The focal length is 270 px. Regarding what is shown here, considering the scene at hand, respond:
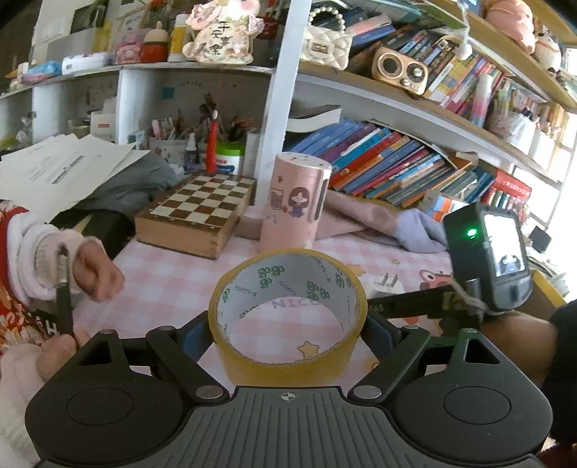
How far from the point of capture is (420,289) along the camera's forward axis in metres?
0.444

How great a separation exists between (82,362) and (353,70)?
652 millimetres

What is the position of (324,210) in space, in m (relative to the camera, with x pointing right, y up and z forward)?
(0.067, 0.076, 0.534)

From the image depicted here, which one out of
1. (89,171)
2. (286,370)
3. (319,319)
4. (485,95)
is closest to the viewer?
(286,370)

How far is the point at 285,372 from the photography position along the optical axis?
10.2 centimetres

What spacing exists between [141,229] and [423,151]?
65.9cm

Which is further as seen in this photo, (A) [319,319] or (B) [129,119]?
(B) [129,119]

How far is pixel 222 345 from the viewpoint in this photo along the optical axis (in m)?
0.110

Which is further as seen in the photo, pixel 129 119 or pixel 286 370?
pixel 129 119

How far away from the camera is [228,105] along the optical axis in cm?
72.3

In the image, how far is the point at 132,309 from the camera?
28.3 centimetres

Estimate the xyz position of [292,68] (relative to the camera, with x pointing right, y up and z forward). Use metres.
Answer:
(0.004, 0.351, 0.440)

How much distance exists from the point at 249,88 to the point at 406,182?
53.6cm

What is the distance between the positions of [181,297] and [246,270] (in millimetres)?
207

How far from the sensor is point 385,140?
0.599 m

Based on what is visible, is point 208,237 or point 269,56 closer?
point 208,237

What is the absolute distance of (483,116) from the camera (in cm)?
50.7

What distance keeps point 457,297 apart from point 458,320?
0.88 inches

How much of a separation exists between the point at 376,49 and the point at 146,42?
526 mm

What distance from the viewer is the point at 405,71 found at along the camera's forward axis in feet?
1.488

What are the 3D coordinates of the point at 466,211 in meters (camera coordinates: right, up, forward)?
(0.133, 0.028, 0.171)

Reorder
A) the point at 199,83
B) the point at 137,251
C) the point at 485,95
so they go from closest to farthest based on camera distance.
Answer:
1. the point at 137,251
2. the point at 485,95
3. the point at 199,83

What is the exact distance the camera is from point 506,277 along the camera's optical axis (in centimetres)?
15.2
